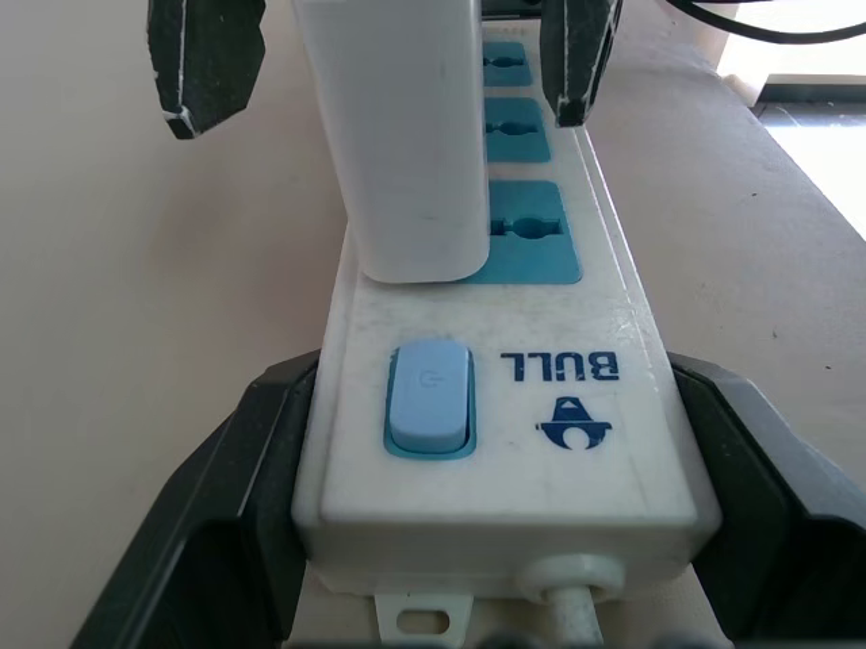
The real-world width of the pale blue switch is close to 0.011 m.
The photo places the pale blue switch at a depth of 0.075 m.
